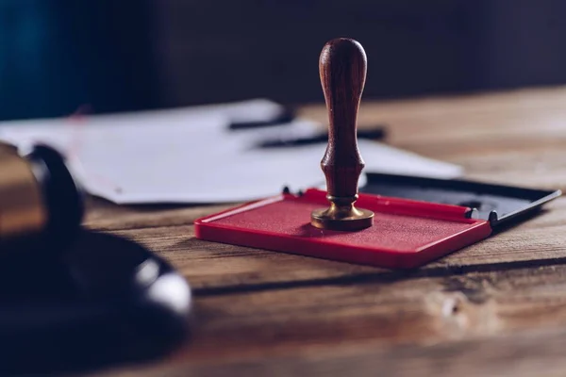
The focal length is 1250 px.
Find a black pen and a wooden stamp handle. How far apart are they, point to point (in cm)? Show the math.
Black pen: at (323, 138), depth ≈ 79.3 cm
Wooden stamp handle: at (341, 113), depth ≈ 48.8 cm
Difference in the image plane ≈ 0.4 cm
Depth difference = 79.3 - 48.8 = 30.5 cm
Straight-line distance = sqrt(difference in the image plane^2 + depth difference^2) = sqrt(0.4^2 + 30.5^2) = 30.5 cm
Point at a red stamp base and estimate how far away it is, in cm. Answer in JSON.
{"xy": [368, 245], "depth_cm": 46.5}
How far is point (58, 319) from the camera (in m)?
0.38
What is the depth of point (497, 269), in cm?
45.7
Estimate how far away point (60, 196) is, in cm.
42.6
